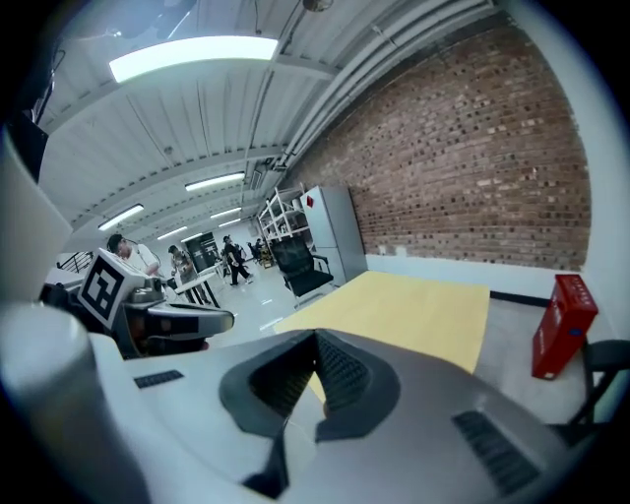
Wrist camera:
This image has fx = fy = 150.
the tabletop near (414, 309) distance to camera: 0.41 m.
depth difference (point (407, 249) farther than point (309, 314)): 1.08 m.
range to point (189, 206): 3.09 m.
